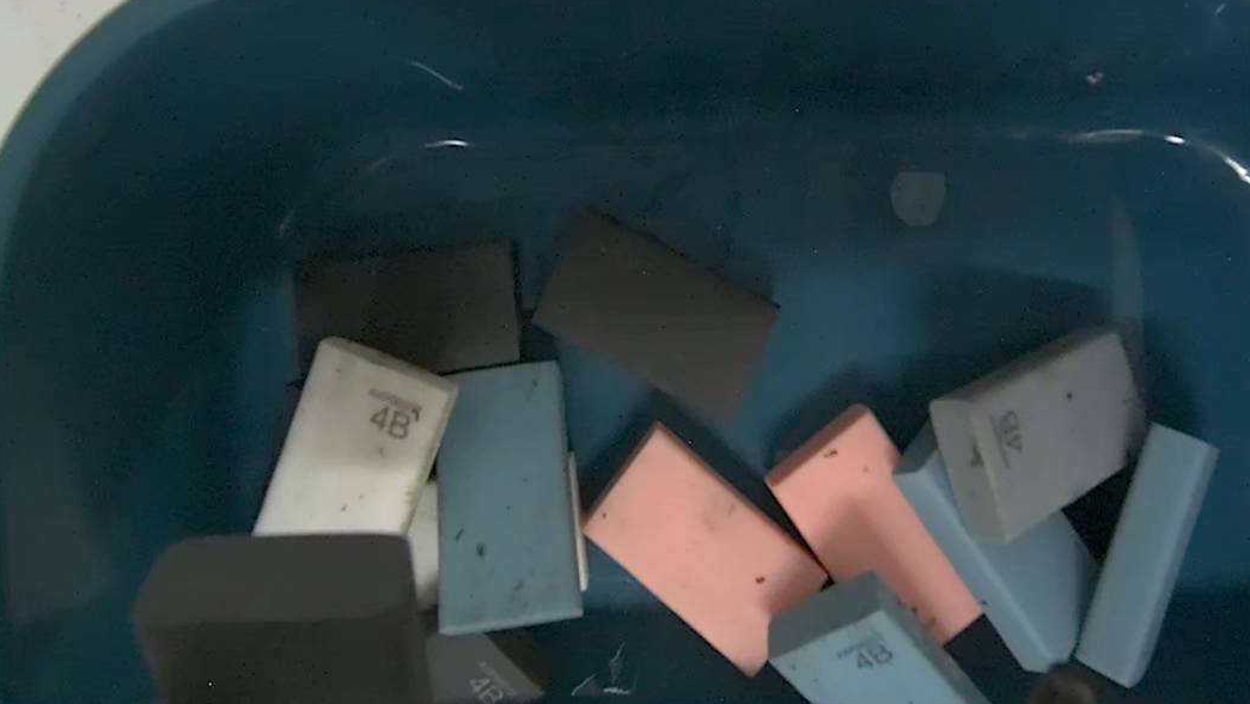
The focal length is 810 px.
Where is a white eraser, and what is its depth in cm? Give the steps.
Position in the image: (358, 443)
Edges: (289, 433), (430, 479)
Apparent size = √((430 - 289)² + (479 - 433)²) = 148 px
True size ≈ 2.6 cm
Distance from the camera = focal length · true size / apparent size = 810 · 2.6 / 148 = 14.2 cm
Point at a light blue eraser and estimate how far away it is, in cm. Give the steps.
Position in the image: (507, 498)
Edges: (439, 500), (578, 495)
Apparent size = √((578 - 439)² + (500 - 495)²) = 139 px
True size ≈ 2.6 cm
Distance from the camera = focal length · true size / apparent size = 810 · 2.6 / 139 = 15.2 cm
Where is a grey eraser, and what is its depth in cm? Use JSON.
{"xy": [1032, 431], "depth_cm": 14.8}
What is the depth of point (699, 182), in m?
0.168
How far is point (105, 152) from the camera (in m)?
0.116
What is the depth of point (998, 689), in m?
0.168
